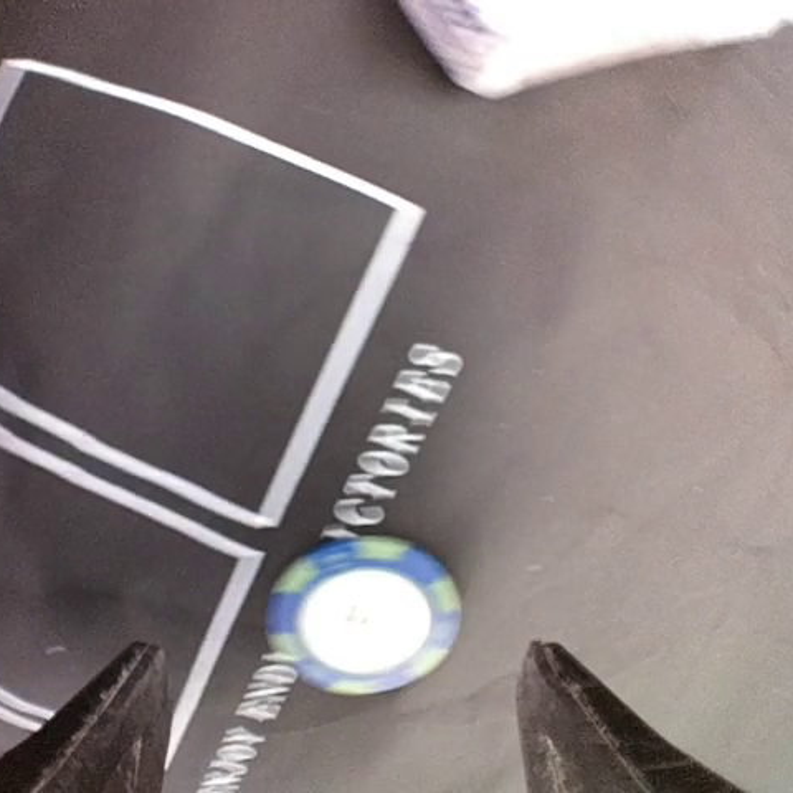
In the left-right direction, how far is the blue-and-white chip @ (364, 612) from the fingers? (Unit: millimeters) Looks like 4 millimeters to the right.
